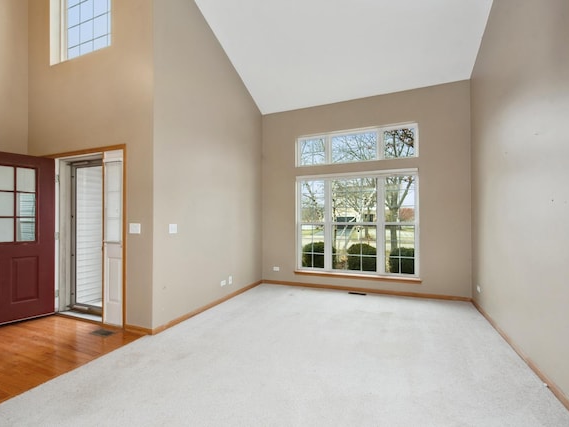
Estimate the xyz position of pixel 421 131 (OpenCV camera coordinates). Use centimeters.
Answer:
(221, -133, 466)

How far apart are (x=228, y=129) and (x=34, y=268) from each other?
128 inches

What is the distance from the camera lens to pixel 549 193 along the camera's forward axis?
2236mm

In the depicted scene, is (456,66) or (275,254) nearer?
(456,66)

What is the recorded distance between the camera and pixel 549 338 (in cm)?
222

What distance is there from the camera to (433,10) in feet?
11.8

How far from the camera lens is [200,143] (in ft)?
13.1

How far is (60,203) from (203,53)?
2.88 metres

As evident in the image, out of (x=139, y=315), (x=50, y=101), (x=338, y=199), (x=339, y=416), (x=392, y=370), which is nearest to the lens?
(x=339, y=416)

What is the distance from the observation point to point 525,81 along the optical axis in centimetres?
260

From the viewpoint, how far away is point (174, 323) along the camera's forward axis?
347cm

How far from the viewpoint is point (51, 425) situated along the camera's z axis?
1779 mm

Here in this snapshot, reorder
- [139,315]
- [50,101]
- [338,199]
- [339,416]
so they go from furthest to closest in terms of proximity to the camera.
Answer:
[338,199]
[50,101]
[139,315]
[339,416]

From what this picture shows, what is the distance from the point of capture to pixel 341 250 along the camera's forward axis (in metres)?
5.28

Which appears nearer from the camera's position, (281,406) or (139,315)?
(281,406)

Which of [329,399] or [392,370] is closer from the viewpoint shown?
[329,399]

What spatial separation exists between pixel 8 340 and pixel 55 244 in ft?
4.18

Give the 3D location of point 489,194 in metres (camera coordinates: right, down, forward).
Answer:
(2.52, -0.23, 3.54)

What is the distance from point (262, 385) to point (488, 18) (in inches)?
190

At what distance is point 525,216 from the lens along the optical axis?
2609 millimetres

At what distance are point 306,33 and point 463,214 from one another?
357cm

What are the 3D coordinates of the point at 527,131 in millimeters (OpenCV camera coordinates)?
(2171, -733, 2577)

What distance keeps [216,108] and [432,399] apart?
13.9 ft
